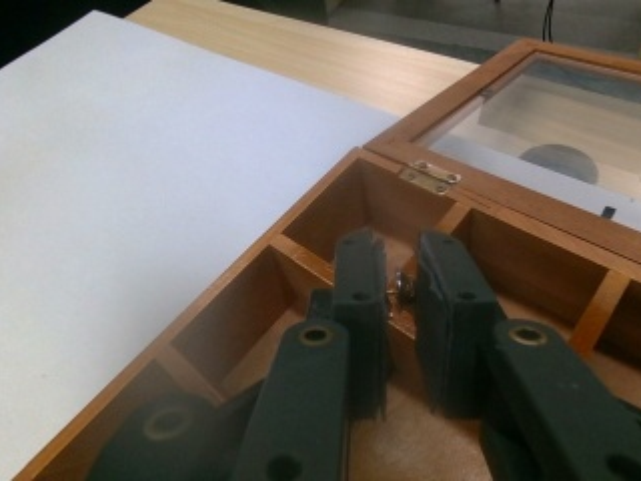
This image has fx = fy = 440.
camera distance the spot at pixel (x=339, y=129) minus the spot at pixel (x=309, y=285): 10.8 centimetres
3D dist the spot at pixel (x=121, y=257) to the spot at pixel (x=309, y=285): 14.8 centimetres
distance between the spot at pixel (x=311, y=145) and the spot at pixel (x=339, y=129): 2.3 centimetres
